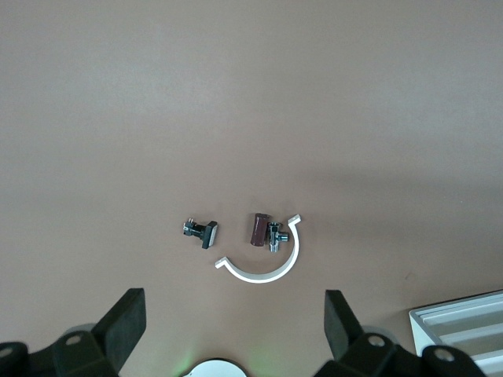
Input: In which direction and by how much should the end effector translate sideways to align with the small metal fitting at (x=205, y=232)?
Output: 8.5 centimeters to the left.
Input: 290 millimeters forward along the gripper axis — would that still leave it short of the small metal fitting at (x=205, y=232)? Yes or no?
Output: Yes.
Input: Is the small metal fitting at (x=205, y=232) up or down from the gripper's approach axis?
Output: Down.
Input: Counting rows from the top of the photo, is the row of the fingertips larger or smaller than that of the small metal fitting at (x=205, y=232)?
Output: Larger.
